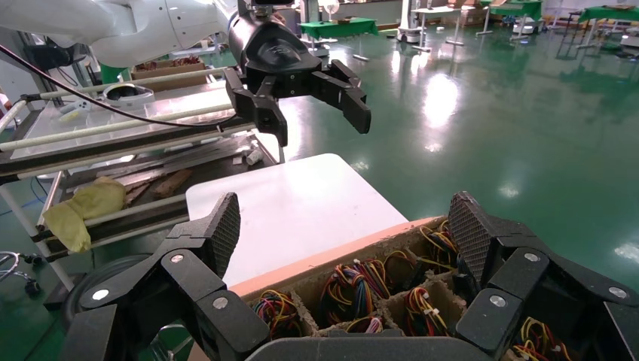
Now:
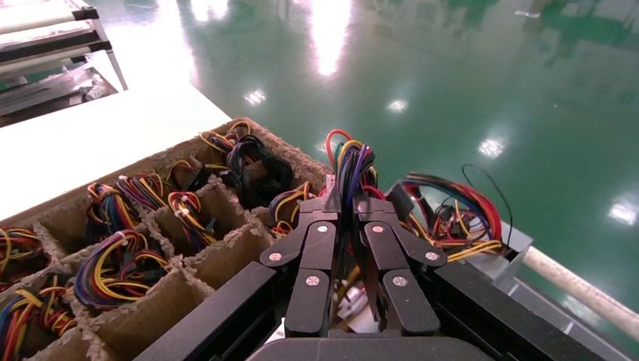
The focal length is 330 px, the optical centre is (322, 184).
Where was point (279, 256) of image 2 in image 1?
on the gripper
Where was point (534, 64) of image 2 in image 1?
out of view
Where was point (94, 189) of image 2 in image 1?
[342, 270]
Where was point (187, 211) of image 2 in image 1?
[436, 311]
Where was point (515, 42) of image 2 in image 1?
out of view
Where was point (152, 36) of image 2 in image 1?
[291, 109]
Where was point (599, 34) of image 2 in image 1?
out of view
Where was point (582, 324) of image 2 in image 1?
out of view
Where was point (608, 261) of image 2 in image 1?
out of view
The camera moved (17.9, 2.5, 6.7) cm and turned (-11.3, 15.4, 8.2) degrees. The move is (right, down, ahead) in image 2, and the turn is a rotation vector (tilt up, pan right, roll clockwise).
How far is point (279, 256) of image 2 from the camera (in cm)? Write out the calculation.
In image 1: it moves with the camera, so can't triangulate
Depth by eye ≈ 10.3 cm
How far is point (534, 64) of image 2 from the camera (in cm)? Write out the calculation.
In image 1: out of view, so can't triangulate
Depth by eye ≈ 265.3 cm
